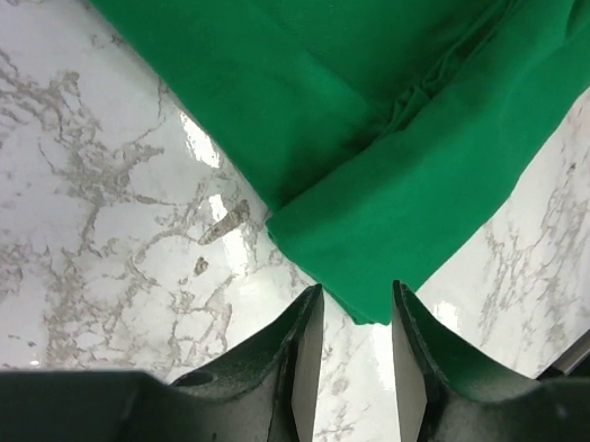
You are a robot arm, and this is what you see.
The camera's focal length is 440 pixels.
Q: Which way should I jog the tool to line it up with the green cloth at pixel (382, 99), left or right?
A: right
Q: how far forward along the approach axis is the green cloth at pixel (382, 99) relative to the finger tips
Measure in millimetres. Number only.
A: 104
